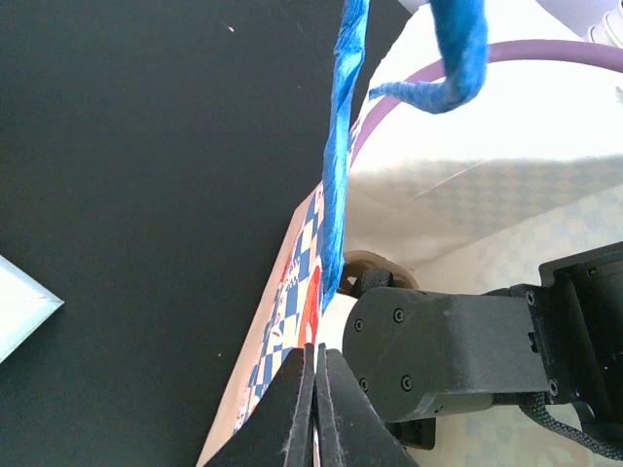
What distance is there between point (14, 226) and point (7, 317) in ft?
0.281

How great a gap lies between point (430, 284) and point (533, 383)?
20.6 cm

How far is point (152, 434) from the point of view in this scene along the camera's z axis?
295 mm

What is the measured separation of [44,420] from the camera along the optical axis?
0.903 ft

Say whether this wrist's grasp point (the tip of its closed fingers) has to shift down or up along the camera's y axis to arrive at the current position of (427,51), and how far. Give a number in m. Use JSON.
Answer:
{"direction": "up", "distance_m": 0.145}

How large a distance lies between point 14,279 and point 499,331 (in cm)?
32.9

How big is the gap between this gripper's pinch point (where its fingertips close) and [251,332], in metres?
0.260

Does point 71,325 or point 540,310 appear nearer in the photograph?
point 540,310

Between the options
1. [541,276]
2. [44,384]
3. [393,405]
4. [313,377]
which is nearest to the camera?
[313,377]

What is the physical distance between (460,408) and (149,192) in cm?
32.2

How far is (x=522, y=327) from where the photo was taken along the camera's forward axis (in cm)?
15.4

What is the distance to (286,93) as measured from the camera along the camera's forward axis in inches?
18.47

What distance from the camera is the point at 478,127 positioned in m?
0.227

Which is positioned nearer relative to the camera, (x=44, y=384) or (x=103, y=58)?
(x=44, y=384)

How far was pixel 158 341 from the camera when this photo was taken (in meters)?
0.321

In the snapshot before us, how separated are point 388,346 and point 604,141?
0.161m

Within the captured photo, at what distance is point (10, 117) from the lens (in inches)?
13.55

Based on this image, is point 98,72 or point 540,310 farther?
point 98,72

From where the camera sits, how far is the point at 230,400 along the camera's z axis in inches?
12.24

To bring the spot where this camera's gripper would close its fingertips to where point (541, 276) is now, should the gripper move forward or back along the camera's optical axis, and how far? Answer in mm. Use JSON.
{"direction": "forward", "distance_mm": 85}

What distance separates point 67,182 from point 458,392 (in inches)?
14.13

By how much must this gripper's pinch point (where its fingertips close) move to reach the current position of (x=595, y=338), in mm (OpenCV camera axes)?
(121, 11, 67)

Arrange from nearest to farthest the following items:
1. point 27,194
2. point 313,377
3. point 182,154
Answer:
1. point 313,377
2. point 27,194
3. point 182,154

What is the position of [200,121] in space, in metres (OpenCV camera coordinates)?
(-0.122, -0.125, 0.413)

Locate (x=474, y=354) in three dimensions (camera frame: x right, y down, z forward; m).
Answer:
(0.058, 0.042, 0.135)

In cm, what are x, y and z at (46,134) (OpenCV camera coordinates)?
(-24.8, -9.4, 35.0)

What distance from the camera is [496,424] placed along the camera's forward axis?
0.819 feet
